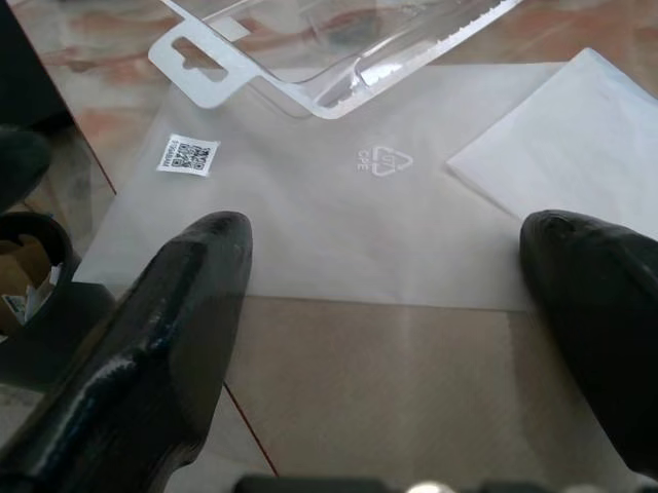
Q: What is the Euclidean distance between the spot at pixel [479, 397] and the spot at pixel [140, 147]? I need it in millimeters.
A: 121 millimeters.
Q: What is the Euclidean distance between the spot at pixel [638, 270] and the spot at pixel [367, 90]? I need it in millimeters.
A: 87 millimeters.
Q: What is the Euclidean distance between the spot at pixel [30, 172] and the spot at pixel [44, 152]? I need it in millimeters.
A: 6 millimeters.
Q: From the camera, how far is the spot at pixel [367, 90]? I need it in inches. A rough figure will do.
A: 5 inches.
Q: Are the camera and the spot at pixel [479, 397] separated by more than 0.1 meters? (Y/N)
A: N.
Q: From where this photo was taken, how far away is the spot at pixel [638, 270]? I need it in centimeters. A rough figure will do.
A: 6 centimeters.
